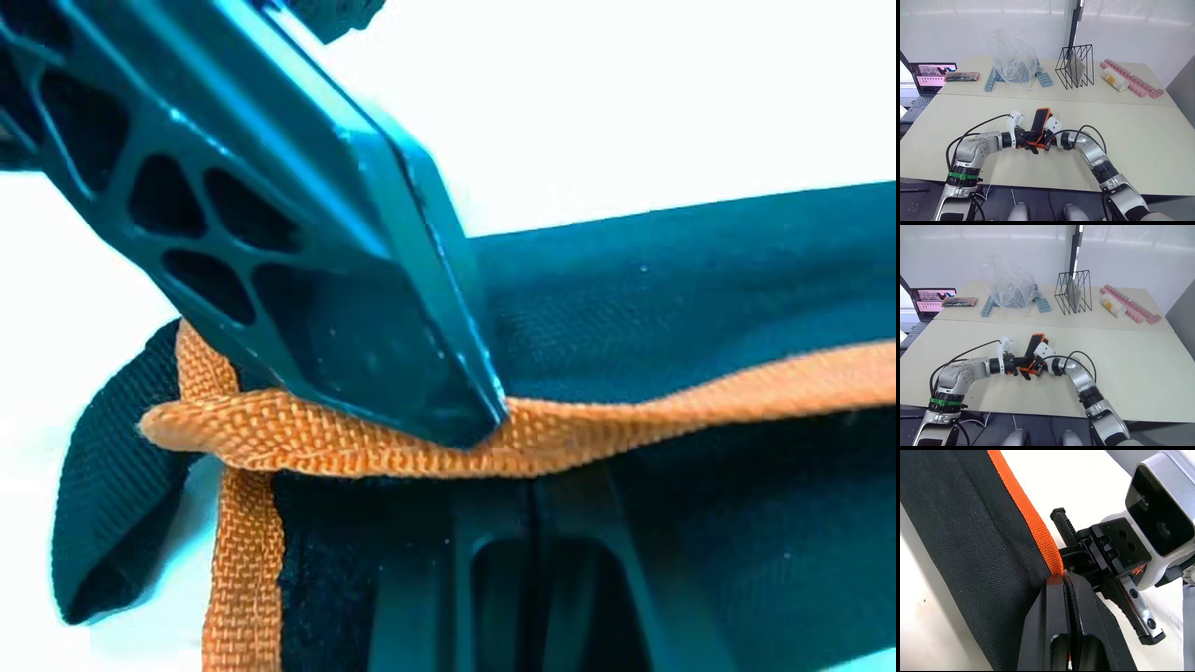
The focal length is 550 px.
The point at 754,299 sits 9 cm from the camera.
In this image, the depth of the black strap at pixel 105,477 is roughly 9 cm.
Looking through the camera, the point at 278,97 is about 5 cm away.
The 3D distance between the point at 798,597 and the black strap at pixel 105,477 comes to 11 cm.
